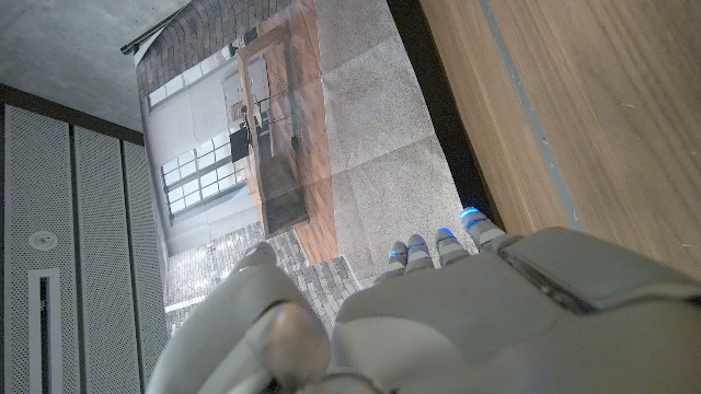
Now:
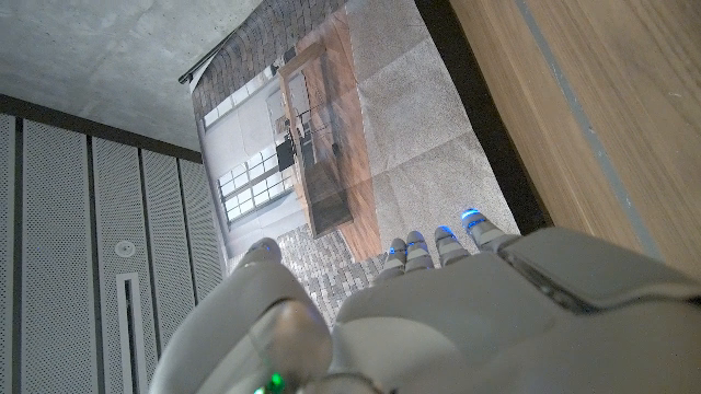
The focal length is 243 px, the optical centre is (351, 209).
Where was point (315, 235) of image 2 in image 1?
[268, 235]
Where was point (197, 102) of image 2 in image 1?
[142, 77]
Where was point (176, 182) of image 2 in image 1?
[118, 167]
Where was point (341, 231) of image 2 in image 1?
[295, 231]
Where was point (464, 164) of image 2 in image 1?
[425, 168]
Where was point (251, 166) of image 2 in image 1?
[200, 154]
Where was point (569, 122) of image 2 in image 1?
[524, 131]
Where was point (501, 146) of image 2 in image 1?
[461, 153]
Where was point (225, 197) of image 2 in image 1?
[168, 187]
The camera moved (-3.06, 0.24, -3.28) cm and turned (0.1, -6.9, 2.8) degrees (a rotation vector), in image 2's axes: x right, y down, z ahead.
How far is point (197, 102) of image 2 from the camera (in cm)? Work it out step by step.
Same point in image 1: (142, 77)
Lens distortion: small, but non-square pixels can throw off triangulation
Depth by eye: about 91.1 cm
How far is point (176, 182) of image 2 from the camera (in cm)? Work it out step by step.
Same point in image 1: (118, 167)
Lens distortion: small
Without the rotation = (118, 167) rotated by (-0.1, 6.9, -2.8) degrees = (167, 181)
Parallax in x = 167 - 176 = -9 px, too small to triangulate
Depth by eye: about 144.7 cm
